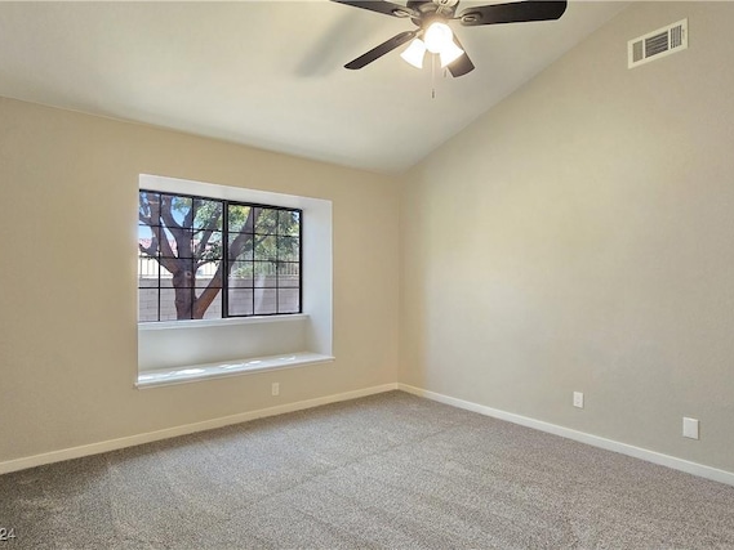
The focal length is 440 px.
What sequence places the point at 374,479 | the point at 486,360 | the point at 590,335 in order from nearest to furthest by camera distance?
the point at 374,479 < the point at 590,335 < the point at 486,360

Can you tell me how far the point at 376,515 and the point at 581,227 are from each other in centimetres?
260

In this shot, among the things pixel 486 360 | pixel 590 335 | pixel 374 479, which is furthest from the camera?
pixel 486 360

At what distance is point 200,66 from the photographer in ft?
9.52

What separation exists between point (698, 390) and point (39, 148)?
462 cm

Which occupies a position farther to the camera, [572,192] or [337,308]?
[337,308]

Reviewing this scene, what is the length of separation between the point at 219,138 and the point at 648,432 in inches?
156

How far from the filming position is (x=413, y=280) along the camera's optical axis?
4874 millimetres

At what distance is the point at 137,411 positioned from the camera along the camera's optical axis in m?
3.28

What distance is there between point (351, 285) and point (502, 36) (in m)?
2.62

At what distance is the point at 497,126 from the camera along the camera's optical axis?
13.3 ft

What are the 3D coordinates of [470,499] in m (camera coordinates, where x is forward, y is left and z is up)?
(2.52, -0.59, -1.28)

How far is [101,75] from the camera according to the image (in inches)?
110

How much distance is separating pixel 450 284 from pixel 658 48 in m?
2.45

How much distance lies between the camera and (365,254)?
15.8ft

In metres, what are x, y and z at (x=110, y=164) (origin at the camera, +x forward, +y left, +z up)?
(3.17, 1.88, 0.81)

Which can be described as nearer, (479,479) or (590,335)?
(479,479)

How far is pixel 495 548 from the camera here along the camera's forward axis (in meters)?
2.07

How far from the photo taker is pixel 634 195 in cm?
319

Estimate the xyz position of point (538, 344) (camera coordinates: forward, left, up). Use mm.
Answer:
(3771, -1452, -591)

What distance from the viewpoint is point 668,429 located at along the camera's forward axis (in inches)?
119

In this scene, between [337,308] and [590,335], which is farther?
[337,308]

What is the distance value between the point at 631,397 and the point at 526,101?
253cm
